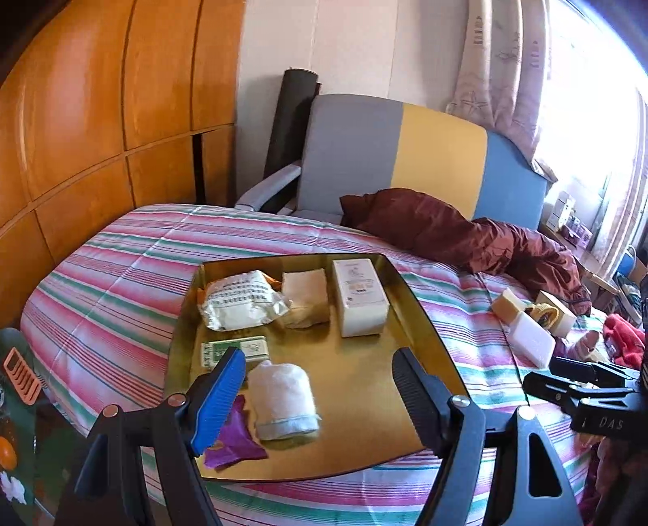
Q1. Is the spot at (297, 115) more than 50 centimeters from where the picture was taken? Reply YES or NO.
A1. YES

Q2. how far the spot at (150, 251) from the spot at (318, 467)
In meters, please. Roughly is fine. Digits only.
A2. 0.47

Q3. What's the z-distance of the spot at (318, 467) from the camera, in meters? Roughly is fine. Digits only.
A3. 0.18

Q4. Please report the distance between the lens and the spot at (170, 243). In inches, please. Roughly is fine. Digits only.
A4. 17

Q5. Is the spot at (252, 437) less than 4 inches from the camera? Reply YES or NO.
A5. NO

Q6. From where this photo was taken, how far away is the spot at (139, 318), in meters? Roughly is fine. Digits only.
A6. 0.29

